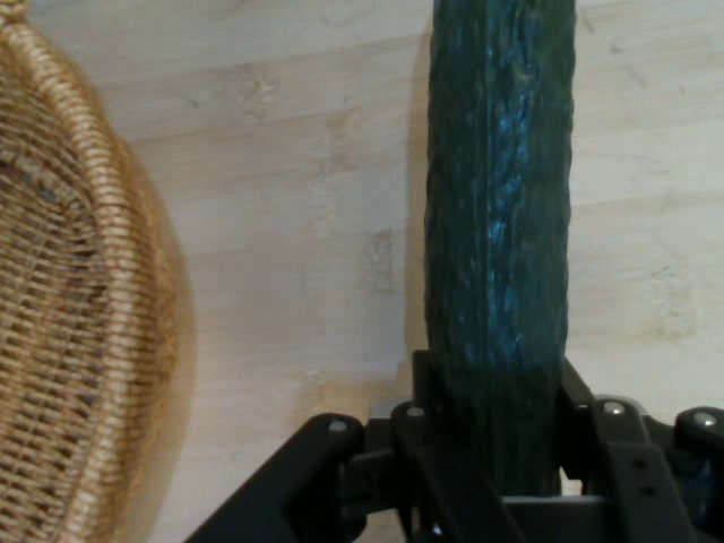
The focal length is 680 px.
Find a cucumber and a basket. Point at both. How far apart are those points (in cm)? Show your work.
Cucumber: at (503, 57), depth ≈ 14.6 cm
Basket: at (86, 333), depth ≈ 25.5 cm
Difference in the image plane ≈ 14.9 cm
Depth difference = 25.5 − 14.6 = 10.9 cm
Straight-line distance = √(difference in the image plane² + depth difference²) = √(14.9² + 10.9²) = 18.5 cm
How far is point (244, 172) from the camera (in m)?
0.262
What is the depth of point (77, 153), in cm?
18.8
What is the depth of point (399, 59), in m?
0.258
